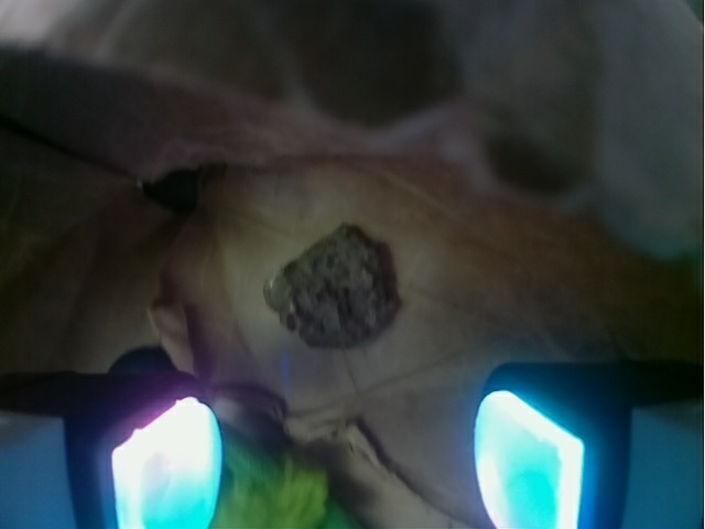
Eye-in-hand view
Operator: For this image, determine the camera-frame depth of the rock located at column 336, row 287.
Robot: About 101 millimeters.
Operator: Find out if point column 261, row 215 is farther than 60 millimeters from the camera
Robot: yes
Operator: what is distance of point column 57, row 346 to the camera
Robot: 108 millimeters from the camera.
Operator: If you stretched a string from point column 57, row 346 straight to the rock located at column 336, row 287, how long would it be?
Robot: ~89 millimeters
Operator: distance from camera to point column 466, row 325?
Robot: Estimated at 116 millimeters.
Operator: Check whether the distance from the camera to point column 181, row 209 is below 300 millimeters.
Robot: yes
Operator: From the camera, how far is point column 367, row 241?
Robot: Around 106 millimeters.
